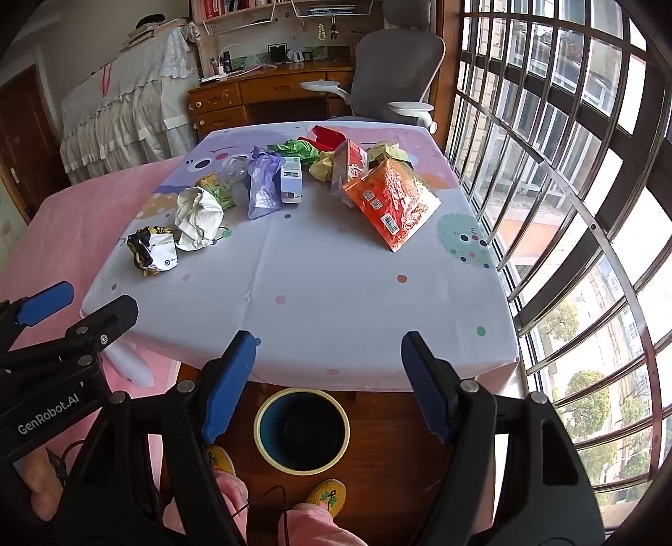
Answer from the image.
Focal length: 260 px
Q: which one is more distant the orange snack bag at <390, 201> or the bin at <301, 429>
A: The bin.
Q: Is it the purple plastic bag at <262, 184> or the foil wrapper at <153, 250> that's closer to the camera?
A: The foil wrapper.
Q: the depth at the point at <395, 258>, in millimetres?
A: 348 millimetres.
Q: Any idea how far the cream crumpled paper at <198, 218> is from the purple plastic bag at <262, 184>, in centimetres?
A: 11 centimetres.
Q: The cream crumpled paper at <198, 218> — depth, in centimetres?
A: 35 centimetres.
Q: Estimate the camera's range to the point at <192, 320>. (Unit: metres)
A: 0.30 metres.
